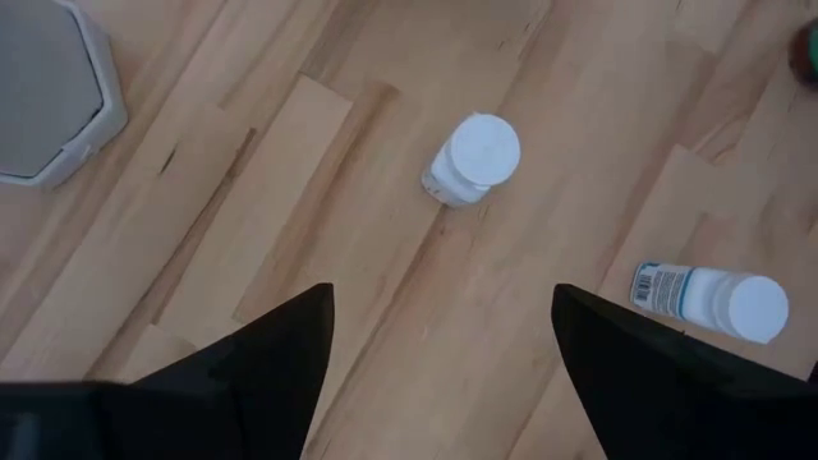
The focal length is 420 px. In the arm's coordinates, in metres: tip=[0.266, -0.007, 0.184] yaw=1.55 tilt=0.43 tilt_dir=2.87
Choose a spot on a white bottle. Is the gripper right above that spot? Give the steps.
White bottle: pixel (731, 302)
Where the gripper would land: (395, 278)
Offset right in the picture ≈ 0.193 m
Offset up in the picture ≈ -0.012 m
Picture right, in the arm's axes = (cos(yaw), sin(yaw)) = (cos(1.55), sin(1.55)) = (0.021, 1.000)
Picture up, in the arm's axes = (-sin(yaw), cos(yaw)) = (-1.000, 0.021)
Move = offset right × picture right + offset up × picture up = 0.193 × (0.021, 1.000) + (-0.012) × (-1.000, 0.021) = (0.016, 0.193) m
New position = tip + move = (0.266, -0.007) + (0.016, 0.193) = (0.282, 0.186) m
Distance to move = √(0.016² + 0.193²) = 0.194 m
Lined up (within 0.02 m)? 0.194 ≥ 0.02, so no
